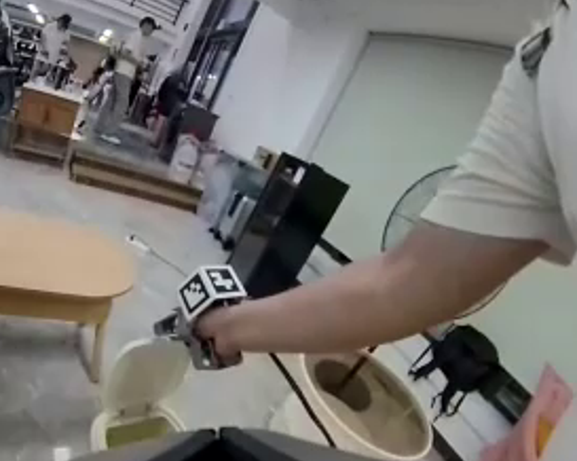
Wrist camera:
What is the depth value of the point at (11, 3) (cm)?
The depth is 475.7 cm.

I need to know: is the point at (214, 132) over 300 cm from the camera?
Yep

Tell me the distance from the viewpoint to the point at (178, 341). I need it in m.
Maybe 0.566 m.

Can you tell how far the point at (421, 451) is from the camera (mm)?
Its depth is about 942 mm.

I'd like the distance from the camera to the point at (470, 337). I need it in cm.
The depth is 192.8 cm.

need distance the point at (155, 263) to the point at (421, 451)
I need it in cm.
Somewhere around 185.7 cm.

